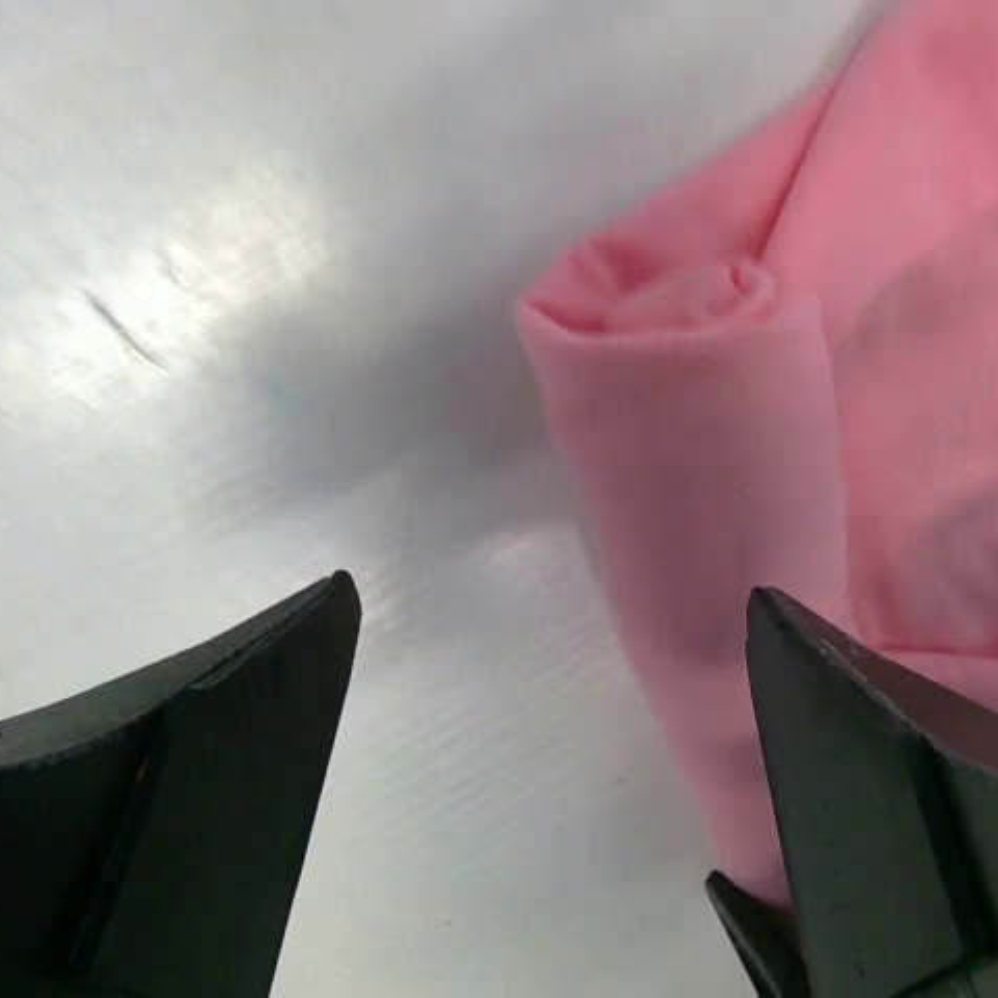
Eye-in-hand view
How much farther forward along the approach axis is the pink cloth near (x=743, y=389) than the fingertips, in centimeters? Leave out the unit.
4.2
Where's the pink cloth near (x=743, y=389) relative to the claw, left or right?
right
